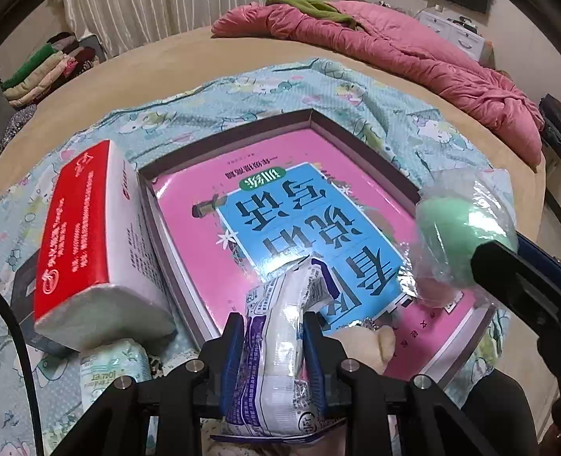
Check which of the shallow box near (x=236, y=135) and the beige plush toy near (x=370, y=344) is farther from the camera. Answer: shallow box
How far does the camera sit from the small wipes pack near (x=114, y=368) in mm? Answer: 103
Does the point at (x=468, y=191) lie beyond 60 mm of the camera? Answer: Yep.
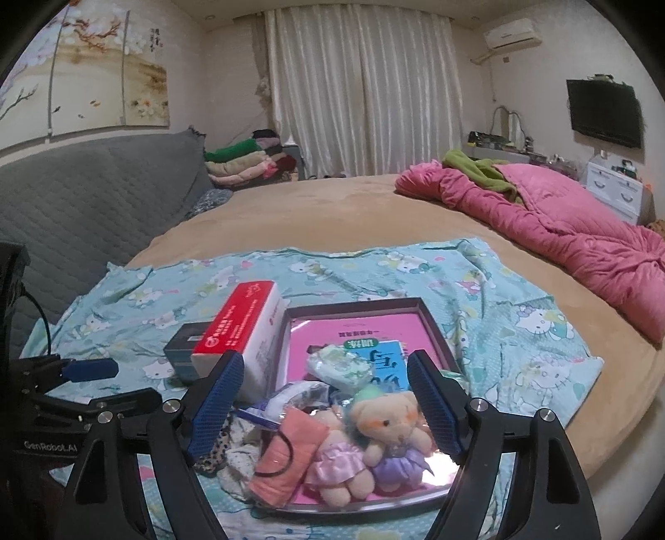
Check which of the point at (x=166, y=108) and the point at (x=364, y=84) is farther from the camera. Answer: point at (x=364, y=84)
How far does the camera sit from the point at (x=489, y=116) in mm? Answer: 2285
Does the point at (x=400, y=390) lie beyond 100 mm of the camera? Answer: Yep.
